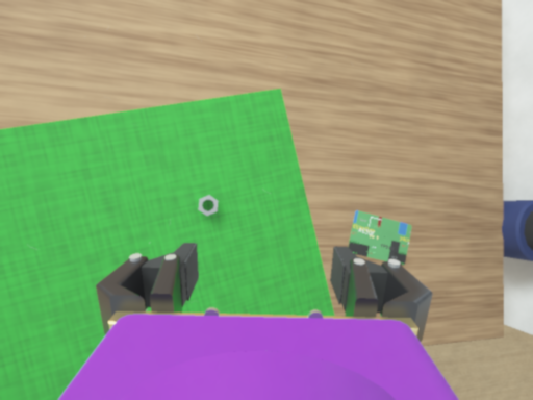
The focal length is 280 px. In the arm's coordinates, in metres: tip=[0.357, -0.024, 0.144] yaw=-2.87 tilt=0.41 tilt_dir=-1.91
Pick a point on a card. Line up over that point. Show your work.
Card: at (379, 238)
Spot straight below the gripper: (228, 233)
Error right in the picture ~ 0.192 m
Error up in the picture ~ -0.006 m
Picture right, in the arm's axes = (cos(yaw), sin(yaw)) = (cos(-2.87), sin(-2.87)) = (-0.963, -0.268)
Picture up, in the arm's axes = (-sin(yaw), cos(yaw)) = (0.268, -0.963)
Move = error right * picture right + error up * picture up = 0.192 * (-0.963, -0.268) + (-0.006) * (0.268, -0.963) = (-0.187, -0.046) m
Target = tip + move = (0.357, -0.024) + (-0.187, -0.046) = (0.170, -0.070) m
Length of the move = sqrt((-0.187)**2 + (-0.046)**2) = 0.193 m
Lined up before the move (within 0.02 m)? 0.193 >= 0.02, so no
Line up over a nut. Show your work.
Nut: at (214, 205)
Spot straight below the gripper: (228, 233)
Error right in the picture ~ -0.017 m
Error up in the picture ~ 0.031 m
Picture right, in the arm's axes = (cos(yaw), sin(yaw)) = (cos(-2.87), sin(-2.87)) = (-0.963, -0.268)
Picture up, in the arm's axes = (-sin(yaw), cos(yaw)) = (0.268, -0.963)
Move = error right * picture right + error up * picture up = -0.017 * (-0.963, -0.268) + 0.031 * (0.268, -0.963) = (0.025, -0.025) m
Target = tip + move = (0.357, -0.024) + (0.025, -0.025) = (0.382, -0.049) m
Length of the move = sqrt(0.025**2 + (-0.025)**2) = 0.035 m
Lined up before the move (within 0.02 m)? 0.035 >= 0.02, so no
